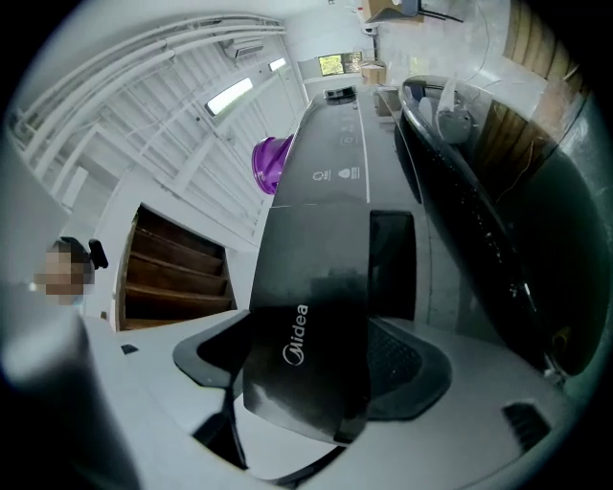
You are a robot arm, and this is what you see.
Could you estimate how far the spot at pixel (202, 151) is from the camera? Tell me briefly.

I'd say 1.333 meters.

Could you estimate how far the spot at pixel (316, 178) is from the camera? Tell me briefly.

I'd say 0.125 meters.

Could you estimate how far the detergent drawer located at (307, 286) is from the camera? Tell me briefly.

I'd say 0.103 meters.

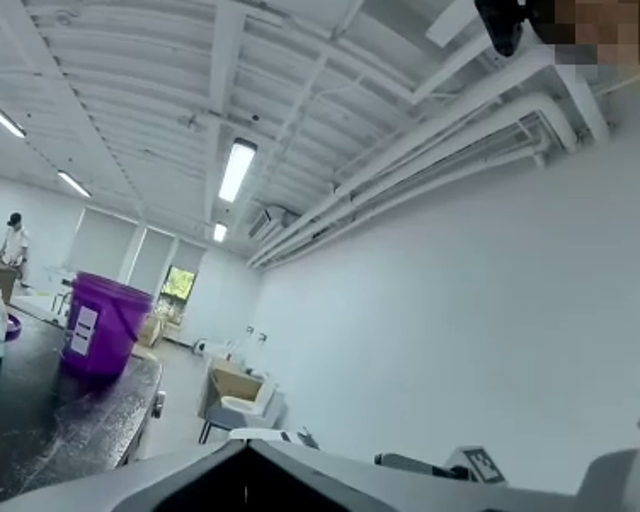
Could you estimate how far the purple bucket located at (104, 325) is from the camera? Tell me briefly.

I'd say 0.311 meters.

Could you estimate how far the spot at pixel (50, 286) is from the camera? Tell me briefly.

I'd say 2.784 meters.

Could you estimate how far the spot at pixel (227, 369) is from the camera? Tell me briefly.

I'd say 2.510 meters.

